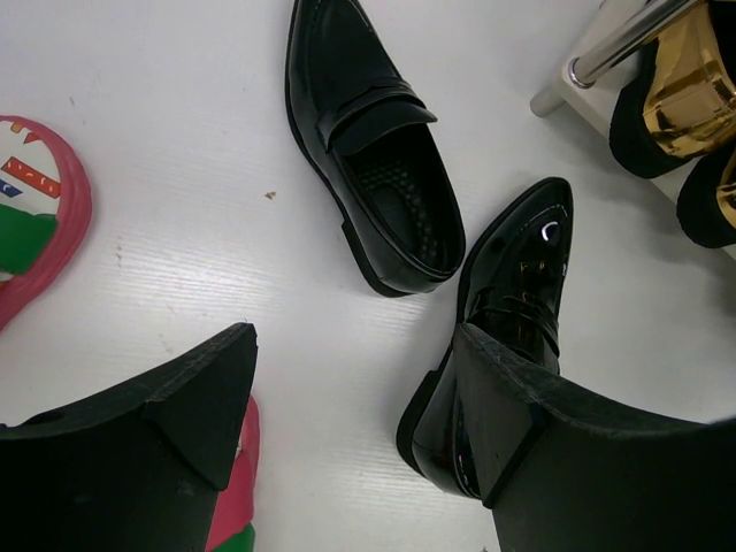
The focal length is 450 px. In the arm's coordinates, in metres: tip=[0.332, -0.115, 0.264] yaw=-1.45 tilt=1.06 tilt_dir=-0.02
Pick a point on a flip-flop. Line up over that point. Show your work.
Flip-flop: at (44, 184)
Going straight down, the gripper lands at: (292, 343)
Gap right in the picture ~ -0.186 m
Gap up in the picture ~ 0.113 m
Picture right, in the arm's axes = (cos(yaw), sin(yaw)) = (cos(-1.45), sin(-1.45)) = (0.121, -0.993)
Picture up, in the arm's axes = (-sin(yaw), cos(yaw)) = (0.993, 0.121)
Move = gap right * picture right + gap up * picture up = -0.186 * (0.121, -0.993) + 0.113 * (0.993, 0.121) = (0.090, 0.198) m
New position = tip + move = (0.332, -0.115) + (0.090, 0.198) = (0.422, 0.083) m
Length of the move = sqrt(0.090**2 + 0.198**2) = 0.217 m
Lined up before the move (within 0.02 m)? 0.217 >= 0.02, so no
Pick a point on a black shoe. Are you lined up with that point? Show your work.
Black shoe: at (514, 269)
Going straight down, the gripper lands at: (292, 343)
Gap right in the picture ~ 0.184 m
Gap up in the picture ~ 0.061 m
Picture right, in the arm's axes = (cos(yaw), sin(yaw)) = (cos(-1.45), sin(-1.45)) = (0.121, -0.993)
Picture up, in the arm's axes = (-sin(yaw), cos(yaw)) = (0.993, 0.121)
Move = gap right * picture right + gap up * picture up = 0.184 * (0.121, -0.993) + 0.061 * (0.993, 0.121) = (0.083, -0.175) m
New position = tip + move = (0.332, -0.115) + (0.083, -0.175) = (0.415, -0.290) m
Length of the move = sqrt(0.083**2 + (-0.175)**2) = 0.194 m
Lined up (within 0.02 m)? 0.194 >= 0.02, so no
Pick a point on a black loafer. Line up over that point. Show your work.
Black loafer: at (359, 120)
Going straight down, the gripper lands at: (292, 343)
Gap right in the picture ~ 0.039 m
Gap up in the picture ~ 0.165 m
Picture right, in the arm's axes = (cos(yaw), sin(yaw)) = (cos(-1.45), sin(-1.45)) = (0.121, -0.993)
Picture up, in the arm's axes = (-sin(yaw), cos(yaw)) = (0.993, 0.121)
Move = gap right * picture right + gap up * picture up = 0.039 * (0.121, -0.993) + 0.165 * (0.993, 0.121) = (0.169, -0.019) m
New position = tip + move = (0.332, -0.115) + (0.169, -0.019) = (0.501, -0.134) m
Length of the move = sqrt(0.169**2 + (-0.019)**2) = 0.170 m
Lined up before the move (within 0.02 m)? 0.170 >= 0.02, so no
